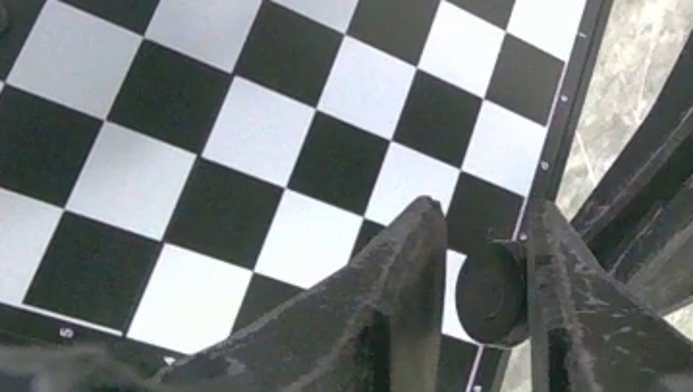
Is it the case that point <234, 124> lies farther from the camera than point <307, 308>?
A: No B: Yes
B

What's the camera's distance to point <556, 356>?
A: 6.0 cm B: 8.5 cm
B

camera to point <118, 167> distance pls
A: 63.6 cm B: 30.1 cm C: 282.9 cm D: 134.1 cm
B

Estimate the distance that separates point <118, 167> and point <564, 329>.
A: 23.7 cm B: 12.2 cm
A

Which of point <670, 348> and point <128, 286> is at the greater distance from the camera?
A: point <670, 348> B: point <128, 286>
B

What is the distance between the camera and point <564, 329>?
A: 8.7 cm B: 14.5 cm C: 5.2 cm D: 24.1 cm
A

